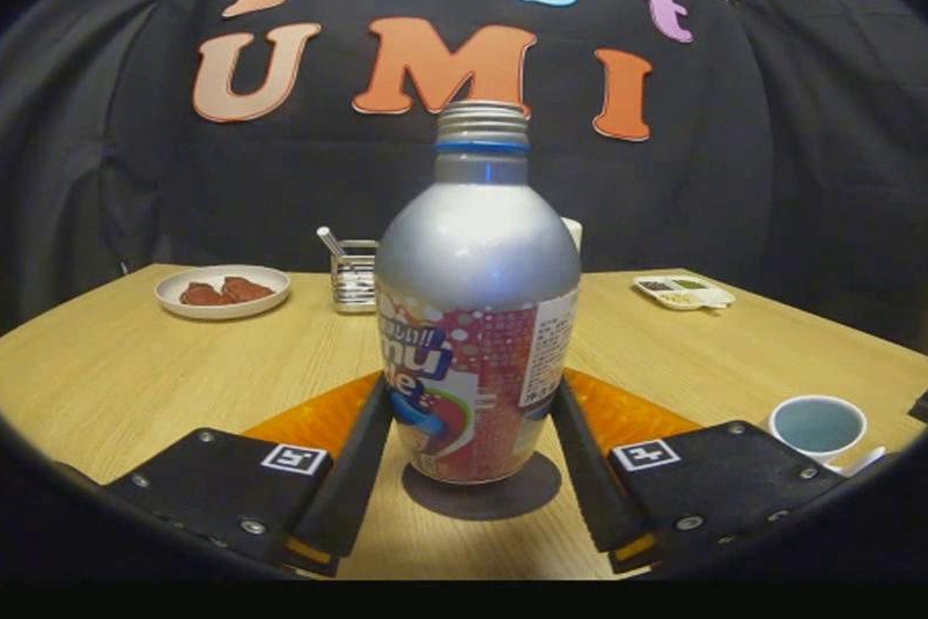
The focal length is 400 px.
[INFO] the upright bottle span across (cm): 5.5
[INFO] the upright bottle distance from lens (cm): 9.6
